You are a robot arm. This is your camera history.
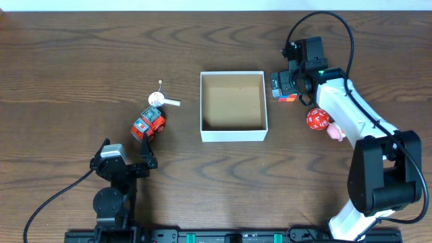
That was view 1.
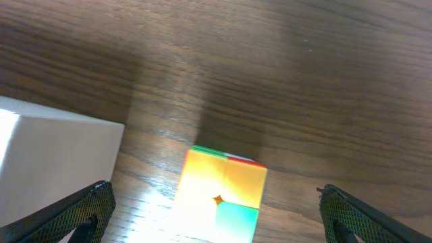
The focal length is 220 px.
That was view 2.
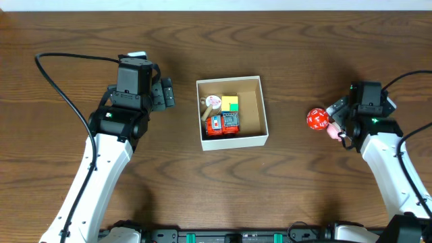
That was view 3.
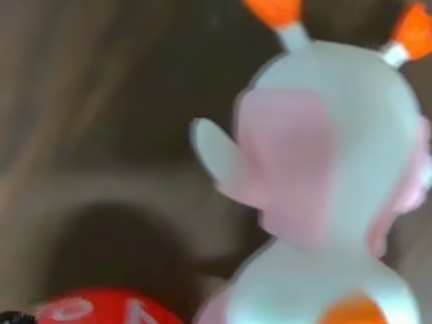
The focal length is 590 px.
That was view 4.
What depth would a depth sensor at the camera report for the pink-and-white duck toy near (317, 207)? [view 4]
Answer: 14.4 cm.
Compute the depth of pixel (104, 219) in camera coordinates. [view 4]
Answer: 21.3 cm.
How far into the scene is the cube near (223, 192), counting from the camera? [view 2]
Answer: 12.9 cm.
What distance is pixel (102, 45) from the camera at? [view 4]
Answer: 21.6 cm.
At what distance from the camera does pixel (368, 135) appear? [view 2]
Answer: 18.5 cm.
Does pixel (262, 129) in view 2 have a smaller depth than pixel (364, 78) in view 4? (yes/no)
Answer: No.
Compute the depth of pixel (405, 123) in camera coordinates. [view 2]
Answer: 18.7 cm.
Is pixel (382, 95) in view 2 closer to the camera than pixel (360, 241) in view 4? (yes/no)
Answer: No.
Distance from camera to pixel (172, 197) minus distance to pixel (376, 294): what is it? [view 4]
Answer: 6.2 cm.
